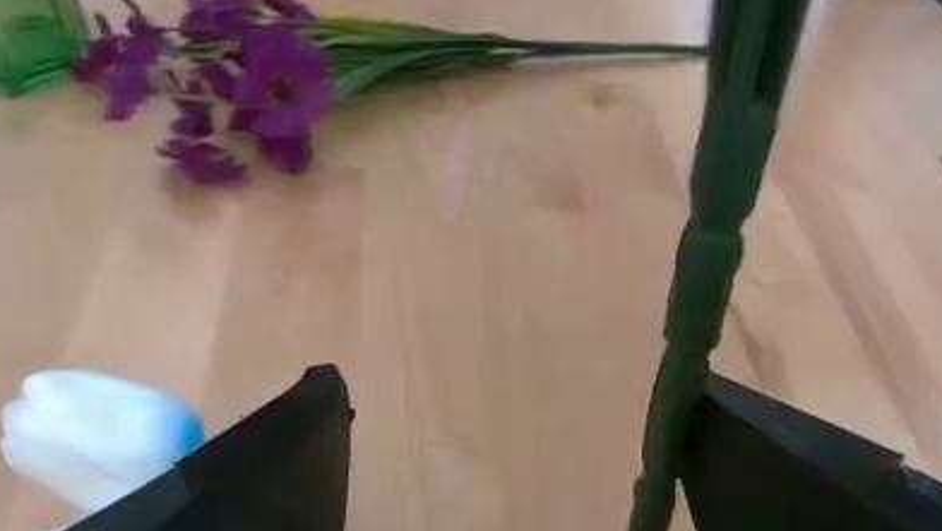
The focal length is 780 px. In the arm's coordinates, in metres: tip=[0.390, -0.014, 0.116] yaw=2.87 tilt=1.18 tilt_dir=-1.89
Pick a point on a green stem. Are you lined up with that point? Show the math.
Green stem: at (705, 299)
Spot straight below the gripper: below the picture
Error right in the picture ≈ 0.016 m
Error up in the picture ≈ -0.005 m, after correcting for the viewing angle (in raw pixels, the point is above the landing spot)
Picture right, in the arm's axes = (cos(yaw), sin(yaw)) = (cos(2.87), sin(2.87)) = (-0.963, 0.268)
Picture up, in the arm's axes = (-sin(yaw), cos(yaw)) = (-0.268, -0.963)
Move = error right · picture right + error up · picture up = 0.016 · (-0.963, 0.268) + (-0.005) · (-0.268, -0.963) = (-0.014, 0.009) m
Target = tip + move = (0.390, -0.014) + (-0.014, 0.009) = (0.376, -0.005) m
Length of the move = √((-0.014)² + 0.009²) = 0.017 m
Lined up (within 0.02 m)? 0.017 < 0.02, so yes
